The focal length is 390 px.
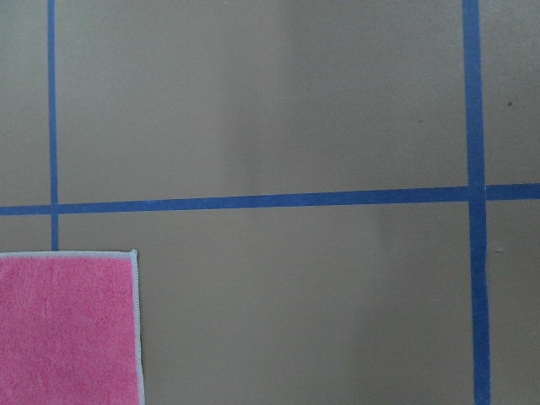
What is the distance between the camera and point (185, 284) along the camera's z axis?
0.348 meters

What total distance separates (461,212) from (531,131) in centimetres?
6.7

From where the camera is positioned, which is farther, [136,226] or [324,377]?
[136,226]

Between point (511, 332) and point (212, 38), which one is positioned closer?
point (511, 332)

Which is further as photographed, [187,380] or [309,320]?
[187,380]

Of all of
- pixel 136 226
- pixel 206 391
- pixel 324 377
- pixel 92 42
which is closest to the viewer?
pixel 324 377

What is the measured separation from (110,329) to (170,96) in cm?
23.2

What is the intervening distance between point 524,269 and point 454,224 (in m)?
0.050

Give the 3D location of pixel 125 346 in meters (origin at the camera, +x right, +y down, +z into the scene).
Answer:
(-0.139, 0.139, 0.373)

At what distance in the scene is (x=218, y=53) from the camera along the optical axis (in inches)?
13.31

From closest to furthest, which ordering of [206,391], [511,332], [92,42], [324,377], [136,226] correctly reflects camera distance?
[511,332] < [324,377] < [206,391] < [136,226] < [92,42]

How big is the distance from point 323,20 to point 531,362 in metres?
0.280

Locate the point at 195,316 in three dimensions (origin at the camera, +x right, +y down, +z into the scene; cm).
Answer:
(-6.6, 10.2, 34.4)

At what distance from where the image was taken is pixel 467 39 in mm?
264

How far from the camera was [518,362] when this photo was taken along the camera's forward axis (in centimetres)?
25.1

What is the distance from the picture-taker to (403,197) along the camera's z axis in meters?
0.278

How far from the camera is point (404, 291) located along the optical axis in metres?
0.278

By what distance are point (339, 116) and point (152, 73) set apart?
185 millimetres

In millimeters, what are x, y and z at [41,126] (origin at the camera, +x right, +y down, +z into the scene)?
(-247, -81, 420)

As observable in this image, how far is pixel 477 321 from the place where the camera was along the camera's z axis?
0.260 metres

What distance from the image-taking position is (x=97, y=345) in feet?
1.265

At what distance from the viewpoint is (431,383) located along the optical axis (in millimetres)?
270

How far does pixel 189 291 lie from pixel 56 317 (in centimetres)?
16.9
